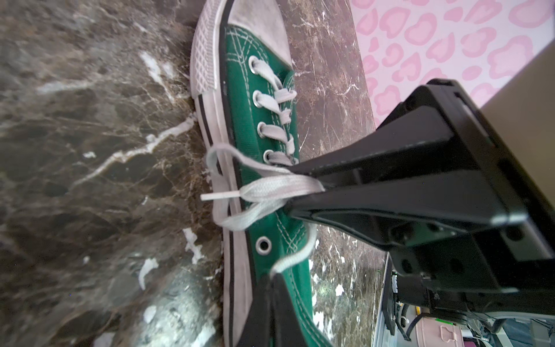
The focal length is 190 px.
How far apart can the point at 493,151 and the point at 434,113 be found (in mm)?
28

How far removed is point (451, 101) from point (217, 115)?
12.5cm

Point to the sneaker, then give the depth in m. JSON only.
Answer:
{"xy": [249, 126], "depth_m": 0.112}

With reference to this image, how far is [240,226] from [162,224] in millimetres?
42

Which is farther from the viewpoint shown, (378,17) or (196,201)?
(378,17)

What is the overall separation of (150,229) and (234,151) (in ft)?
0.184

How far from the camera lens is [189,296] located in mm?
108

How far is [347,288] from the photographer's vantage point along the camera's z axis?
0.903ft

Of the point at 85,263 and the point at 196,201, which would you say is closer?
the point at 85,263

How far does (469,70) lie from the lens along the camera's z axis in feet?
1.725

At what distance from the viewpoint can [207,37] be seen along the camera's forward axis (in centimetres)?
11.3

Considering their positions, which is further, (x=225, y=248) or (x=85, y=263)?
(x=225, y=248)

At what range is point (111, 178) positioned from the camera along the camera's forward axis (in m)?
0.089

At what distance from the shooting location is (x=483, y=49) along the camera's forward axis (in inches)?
19.71

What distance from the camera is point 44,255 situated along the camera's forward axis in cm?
7.1

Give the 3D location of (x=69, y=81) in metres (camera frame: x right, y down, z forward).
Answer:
(-0.085, -0.037, 0.082)

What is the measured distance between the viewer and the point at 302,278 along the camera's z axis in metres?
0.124

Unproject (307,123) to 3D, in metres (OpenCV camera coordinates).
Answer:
(0.050, -0.061, 0.251)
